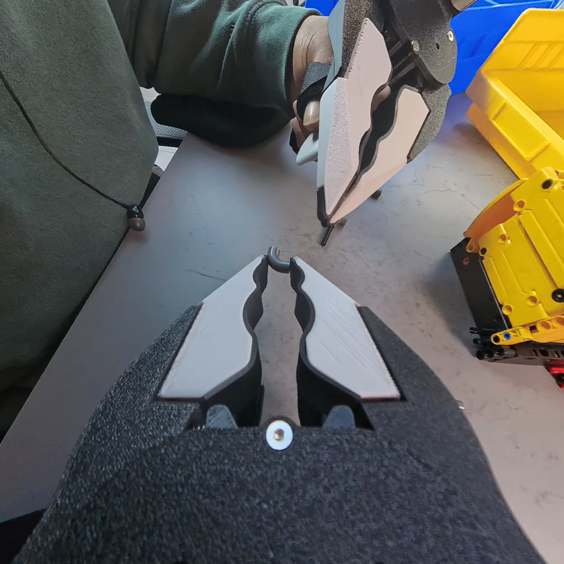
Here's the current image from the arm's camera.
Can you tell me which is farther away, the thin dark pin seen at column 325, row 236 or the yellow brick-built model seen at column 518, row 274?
the thin dark pin
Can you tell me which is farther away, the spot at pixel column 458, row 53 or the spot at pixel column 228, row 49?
the spot at pixel column 458, row 53
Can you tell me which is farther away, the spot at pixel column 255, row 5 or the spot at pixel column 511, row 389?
the spot at pixel column 255, row 5
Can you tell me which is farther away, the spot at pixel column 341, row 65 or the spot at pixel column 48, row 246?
the spot at pixel column 48, row 246
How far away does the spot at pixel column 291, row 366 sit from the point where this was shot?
about 6.6 inches
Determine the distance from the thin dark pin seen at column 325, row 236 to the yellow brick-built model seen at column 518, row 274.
about 5.4 inches
